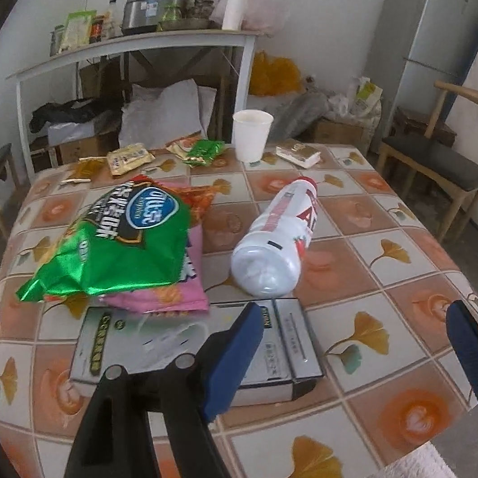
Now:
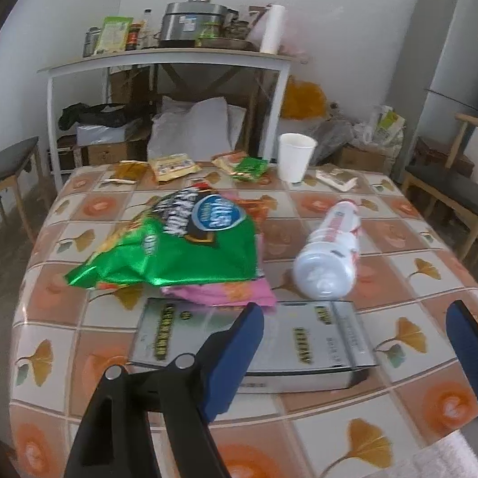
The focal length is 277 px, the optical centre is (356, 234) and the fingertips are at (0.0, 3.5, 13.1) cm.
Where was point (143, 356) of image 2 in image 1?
[80, 372]
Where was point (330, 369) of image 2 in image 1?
[266, 383]
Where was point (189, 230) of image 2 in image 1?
[120, 231]
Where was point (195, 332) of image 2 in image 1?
[127, 343]
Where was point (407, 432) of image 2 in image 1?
[362, 450]
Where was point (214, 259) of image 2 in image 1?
[142, 261]
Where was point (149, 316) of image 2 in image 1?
[88, 327]
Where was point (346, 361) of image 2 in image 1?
[286, 372]
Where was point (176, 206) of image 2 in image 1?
[110, 205]
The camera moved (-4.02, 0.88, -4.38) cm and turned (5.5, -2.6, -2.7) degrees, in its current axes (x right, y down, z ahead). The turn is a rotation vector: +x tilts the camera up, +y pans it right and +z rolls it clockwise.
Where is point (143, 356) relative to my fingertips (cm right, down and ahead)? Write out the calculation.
Same point in image 1: (80, 372)
Lens distortion: too large to triangulate
Depth by eye ≈ 14.4 cm
Right of the camera ≈ -15.7 cm
Down from the camera ≈ 9.0 cm
Offset = (right, down, depth) - fingertips = (-15.7, 9.0, 14.4) - (0.0, 3.5, 13.1) = (-15.7, 5.5, 1.3) cm
Between the fingers? no
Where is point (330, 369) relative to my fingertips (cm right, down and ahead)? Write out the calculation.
Same point in image 1: (266, 383)
Lens distortion: too large to triangulate
Depth by eye ≈ 20.3 cm
Right of the camera ≈ -2.0 cm
Down from the camera ≈ 10.8 cm
Offset = (right, down, depth) - fingertips = (-2.0, 10.8, 20.3) - (0.0, 3.5, 13.1) = (-2.0, 7.3, 7.2) cm
Between the fingers? no
